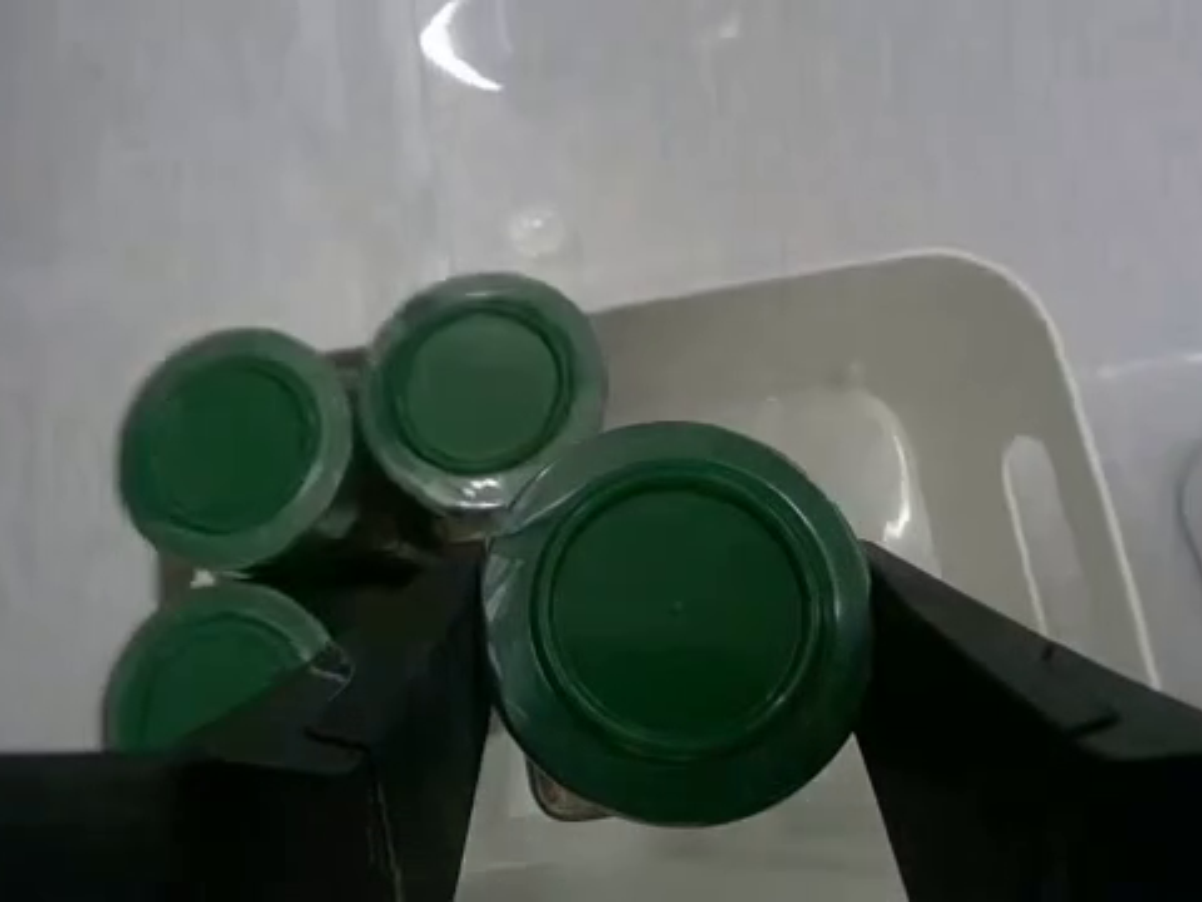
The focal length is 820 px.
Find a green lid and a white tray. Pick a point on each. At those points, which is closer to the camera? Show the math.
Green lid: pixel (674, 575), depth ≈ 8.5 cm
White tray: pixel (882, 364), depth ≈ 25.1 cm
Depths: 8.5 < 25.1
Closer to the camera: green lid
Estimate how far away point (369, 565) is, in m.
0.155
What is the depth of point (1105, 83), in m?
0.263
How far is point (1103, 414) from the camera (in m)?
0.243
